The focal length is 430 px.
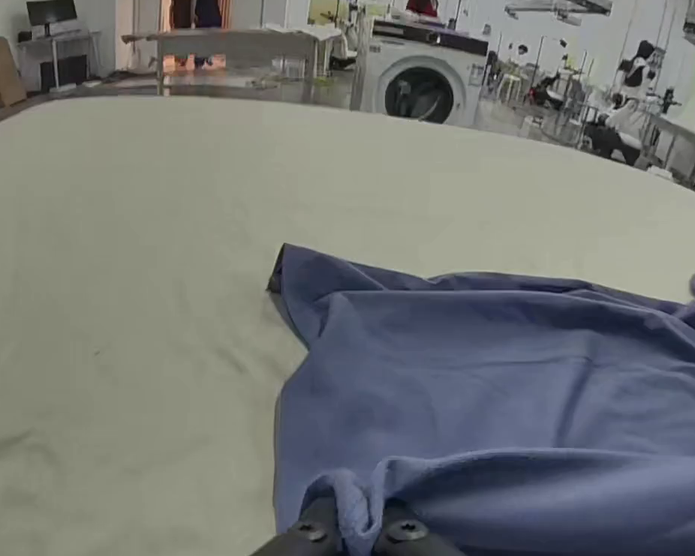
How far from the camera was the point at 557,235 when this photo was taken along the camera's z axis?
50.9cm

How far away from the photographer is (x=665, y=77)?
5.450m

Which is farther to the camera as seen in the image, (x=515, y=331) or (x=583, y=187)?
(x=583, y=187)

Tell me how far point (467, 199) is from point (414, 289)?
0.291 m

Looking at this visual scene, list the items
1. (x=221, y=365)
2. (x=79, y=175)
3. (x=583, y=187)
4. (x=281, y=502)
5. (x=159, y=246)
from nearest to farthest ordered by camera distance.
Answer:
(x=281, y=502)
(x=221, y=365)
(x=159, y=246)
(x=79, y=175)
(x=583, y=187)

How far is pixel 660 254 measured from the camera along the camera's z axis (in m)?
0.530

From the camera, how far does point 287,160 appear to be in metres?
0.594

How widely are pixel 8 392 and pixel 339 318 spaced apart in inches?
8.72

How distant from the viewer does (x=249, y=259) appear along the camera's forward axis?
357 millimetres

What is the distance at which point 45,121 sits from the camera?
0.731 meters

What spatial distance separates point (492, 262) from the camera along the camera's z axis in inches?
16.34

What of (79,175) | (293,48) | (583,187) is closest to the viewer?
(79,175)

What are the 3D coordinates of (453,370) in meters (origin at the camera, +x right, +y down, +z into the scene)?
(0.069, 0.059, 0.264)

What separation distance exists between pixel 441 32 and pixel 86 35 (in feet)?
17.643

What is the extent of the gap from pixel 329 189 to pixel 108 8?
21.804ft

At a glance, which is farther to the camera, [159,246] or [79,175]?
[79,175]

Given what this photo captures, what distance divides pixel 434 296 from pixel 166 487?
0.216 m

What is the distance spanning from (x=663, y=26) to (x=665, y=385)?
8138mm

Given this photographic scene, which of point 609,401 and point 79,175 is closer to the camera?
point 609,401

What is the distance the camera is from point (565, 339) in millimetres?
303

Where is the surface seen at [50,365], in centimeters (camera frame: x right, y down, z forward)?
(-19.0, 5.1, 22.6)

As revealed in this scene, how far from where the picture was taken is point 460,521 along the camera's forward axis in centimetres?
12.6

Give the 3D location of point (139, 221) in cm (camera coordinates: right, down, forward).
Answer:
(-20.8, -5.9, 39.3)
